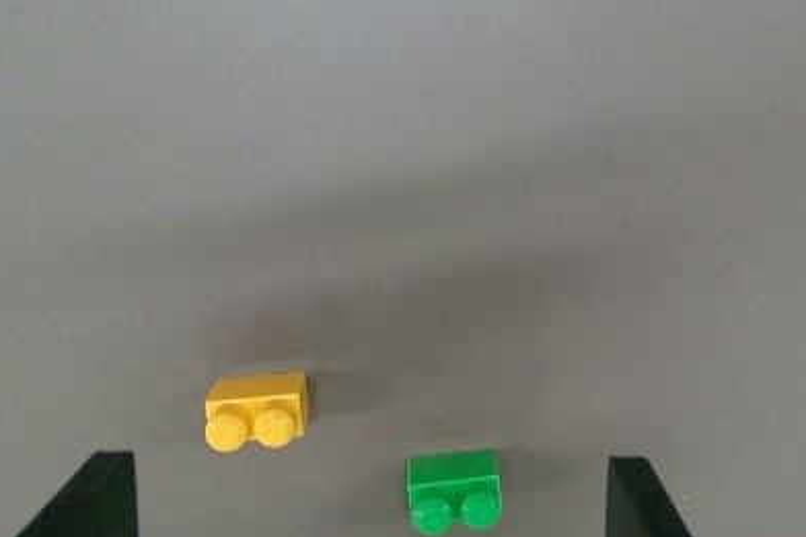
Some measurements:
If the image were flipped left-to-right, on which side of the yellow block @ (251, 408) would the green brick @ (449, 486) be, left or right?
Left.

After img = np.flipud(img), which side of the green brick @ (449, 486) is the yellow block @ (251, 408) on, right or left?
Left.

